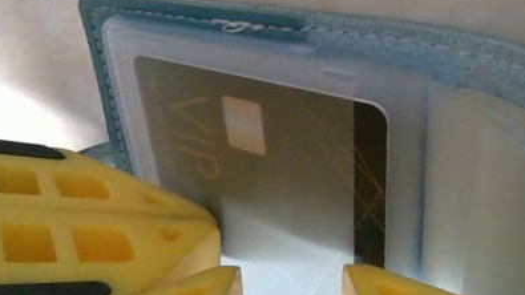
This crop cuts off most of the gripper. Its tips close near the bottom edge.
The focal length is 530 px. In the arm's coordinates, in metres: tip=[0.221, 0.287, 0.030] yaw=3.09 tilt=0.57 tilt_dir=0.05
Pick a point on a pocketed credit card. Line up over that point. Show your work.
Pocketed credit card: pixel (263, 160)
Spot straight below the gripper: (320, 254)
Error right in the picture: about -0.013 m
Error up in the picture: about 0.017 m
Picture right, in the arm's axes = (cos(yaw), sin(yaw)) = (cos(3.09), sin(3.09)) = (-0.999, 0.052)
Picture up, in the arm's axes = (-sin(yaw), cos(yaw)) = (-0.052, -0.999)
Move = error right * picture right + error up * picture up = -0.013 * (-0.999, 0.052) + 0.017 * (-0.052, -0.999) = (0.012, -0.018) m
New position = tip + move = (0.221, 0.287) + (0.012, -0.018) = (0.233, 0.269) m
Length of the move = sqrt(0.012^2 + (-0.018)^2) = 0.022 m
Already lined up (within 0.02 m)? 0.022 >= 0.02, so no
